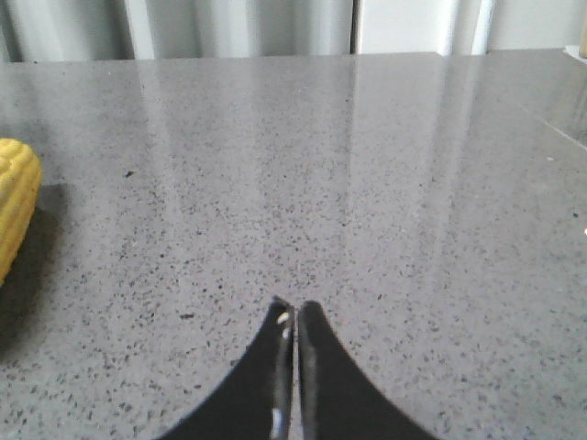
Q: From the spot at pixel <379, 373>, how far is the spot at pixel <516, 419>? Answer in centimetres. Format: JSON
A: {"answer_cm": 4.8}
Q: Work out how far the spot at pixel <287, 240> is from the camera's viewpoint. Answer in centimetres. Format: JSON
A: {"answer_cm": 24.7}
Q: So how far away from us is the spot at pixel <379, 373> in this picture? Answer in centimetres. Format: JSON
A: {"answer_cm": 17.3}
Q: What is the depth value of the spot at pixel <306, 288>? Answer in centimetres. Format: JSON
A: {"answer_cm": 21.3}
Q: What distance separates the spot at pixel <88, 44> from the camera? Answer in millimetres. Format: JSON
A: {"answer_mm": 616}
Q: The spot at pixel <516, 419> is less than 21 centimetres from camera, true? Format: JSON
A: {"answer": true}
